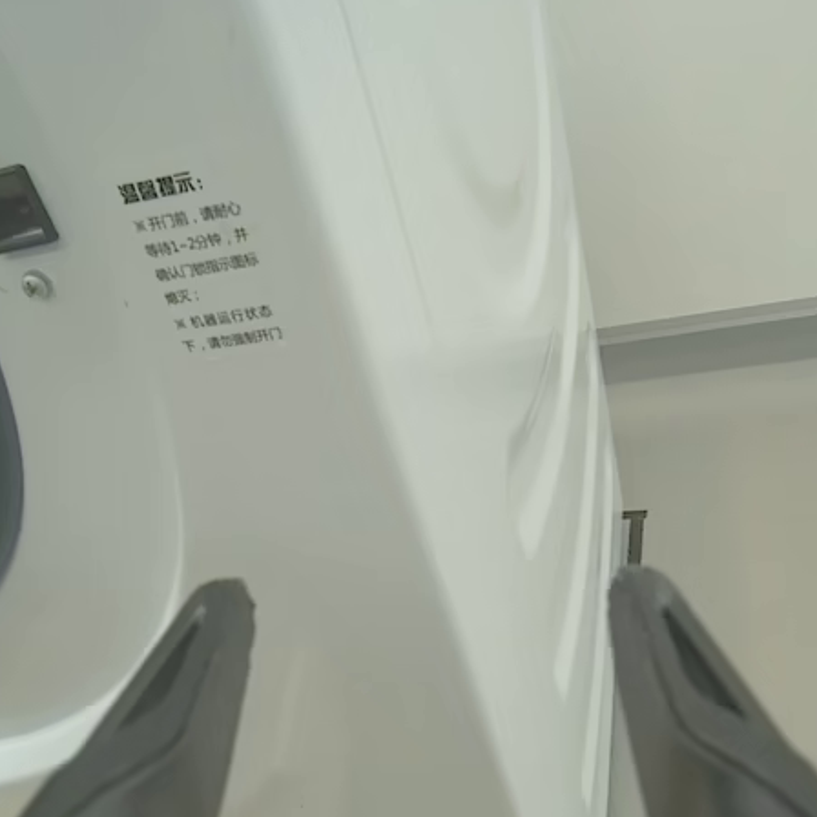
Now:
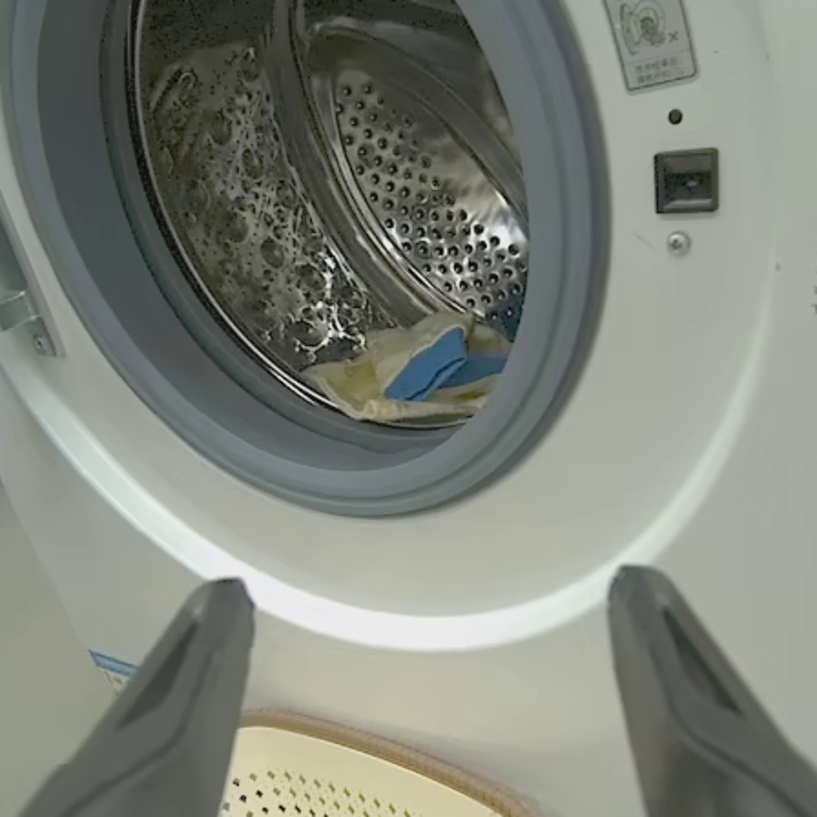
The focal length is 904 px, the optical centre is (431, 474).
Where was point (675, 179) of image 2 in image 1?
[1, 208]
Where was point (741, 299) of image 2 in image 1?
[130, 340]
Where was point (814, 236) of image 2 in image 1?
[145, 260]
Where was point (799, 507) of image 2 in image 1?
[282, 561]
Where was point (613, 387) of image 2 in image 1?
[58, 458]
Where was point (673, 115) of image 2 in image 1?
out of view
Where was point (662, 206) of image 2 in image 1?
out of view
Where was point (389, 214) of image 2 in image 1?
out of view
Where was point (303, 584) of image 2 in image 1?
out of view
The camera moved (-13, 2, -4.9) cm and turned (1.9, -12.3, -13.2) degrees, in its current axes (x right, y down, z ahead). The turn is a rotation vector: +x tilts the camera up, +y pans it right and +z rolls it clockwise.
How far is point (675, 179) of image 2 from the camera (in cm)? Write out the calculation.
In image 1: (1, 208)
Lens distortion: small
Corrected for the turn = (1, 208) rotated by (-1.9, 12.3, 13.2) degrees = (283, 194)
Disparity in x = 283 - 675 = -392 px
Pixels from centre = 283 - 431 = -148 px
Depth = (focal length * move right - pixels from centre * move ahead) / disparity = (904 * (-13) - (-148) * (-4.9)) / (-392) = (-11752 - 725.2) / (-392) = -12477.2 / (-392) = 31.8 cm
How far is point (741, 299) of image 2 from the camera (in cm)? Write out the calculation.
In image 1: (130, 340)
Lens distortion: small
Corrected for the turn = (130, 340) rotated by (-1.9, 12.3, 13.2) degrees = (366, 335)
Disparity in x = 366 - 741 = -375 px
Pixels from centre = 366 - 431 = -65 px
Depth = (focal length * move right - pixels from centre * move ahead) / disparity = (904 * (-13) - (-65) * (-4.9)) / (-375) = (-11752 - 318.5) / (-375) = -12070.5 / (-375) = 32.2 cm
